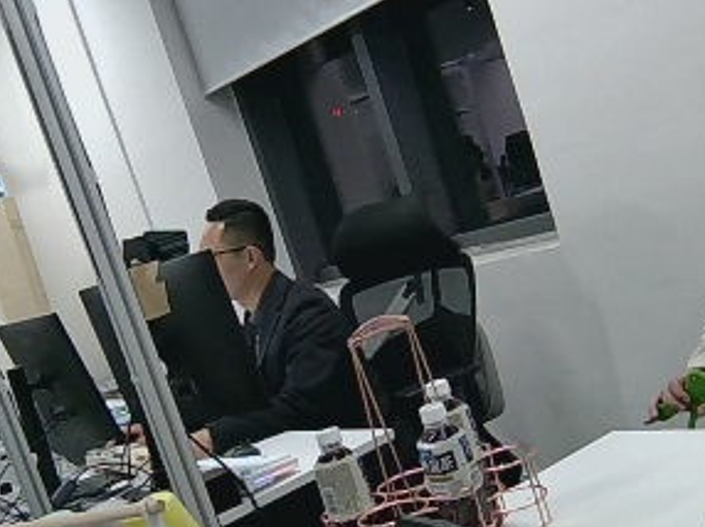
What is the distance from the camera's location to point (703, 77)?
2.63 meters

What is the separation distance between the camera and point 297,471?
6.950ft

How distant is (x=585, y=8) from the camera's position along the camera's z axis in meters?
2.85

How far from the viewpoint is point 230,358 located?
2.23 meters

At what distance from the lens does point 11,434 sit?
1884 millimetres

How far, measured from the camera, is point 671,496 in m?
1.39
